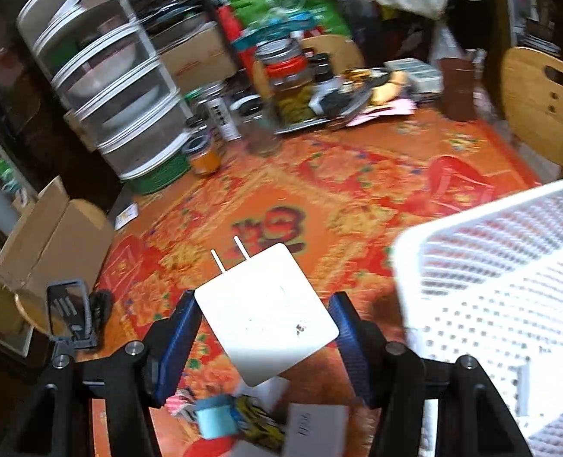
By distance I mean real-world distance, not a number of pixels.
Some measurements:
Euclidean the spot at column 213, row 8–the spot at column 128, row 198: 73 centimeters
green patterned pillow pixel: No green patterned pillow visible
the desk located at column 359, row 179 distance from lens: 41 centimeters
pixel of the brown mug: column 460, row 93
